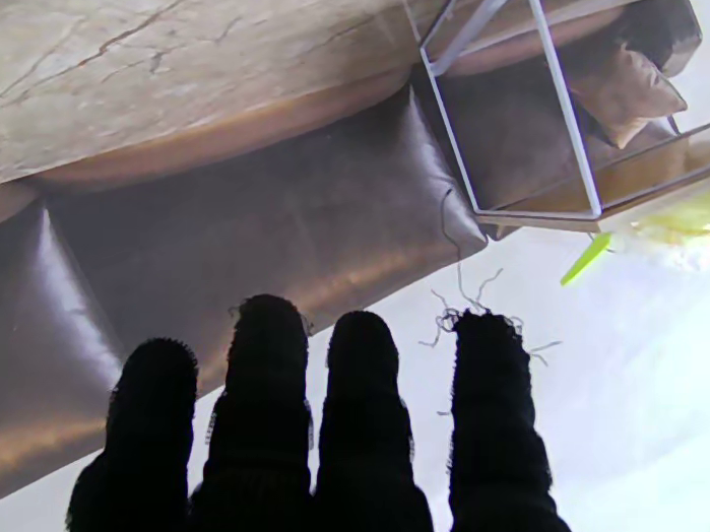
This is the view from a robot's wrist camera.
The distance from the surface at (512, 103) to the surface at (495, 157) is 0.083 meters.
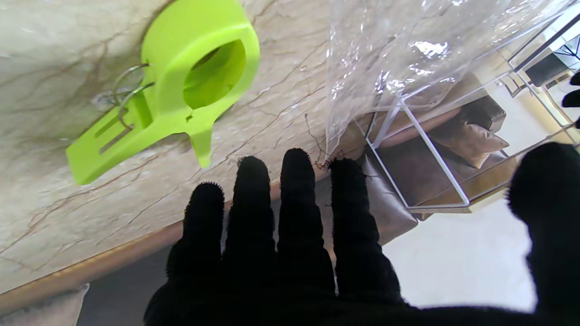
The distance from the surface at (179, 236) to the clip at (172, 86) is 0.434 meters.
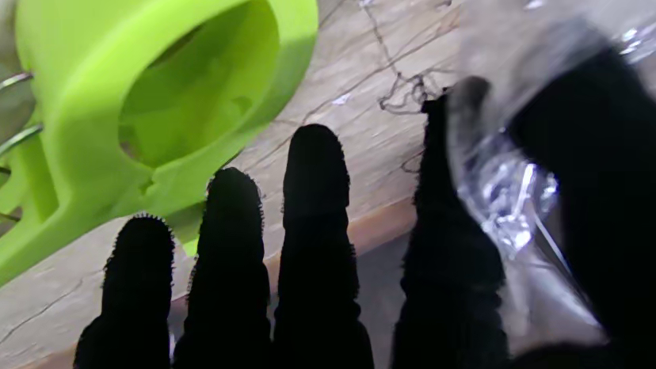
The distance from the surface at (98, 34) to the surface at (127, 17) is 0.006 meters.
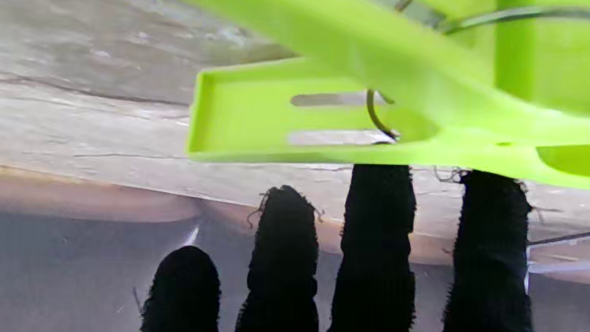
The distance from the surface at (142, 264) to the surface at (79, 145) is 0.166 meters.
